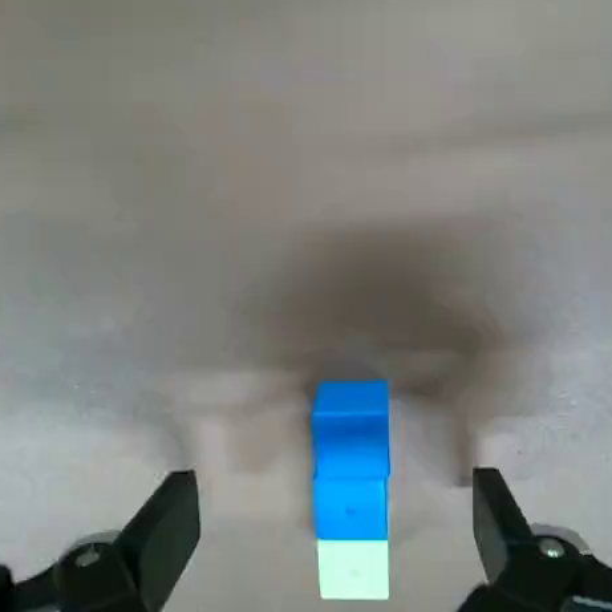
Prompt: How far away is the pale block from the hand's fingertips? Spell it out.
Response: three centimetres

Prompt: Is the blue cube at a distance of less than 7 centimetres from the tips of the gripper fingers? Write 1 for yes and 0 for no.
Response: 1

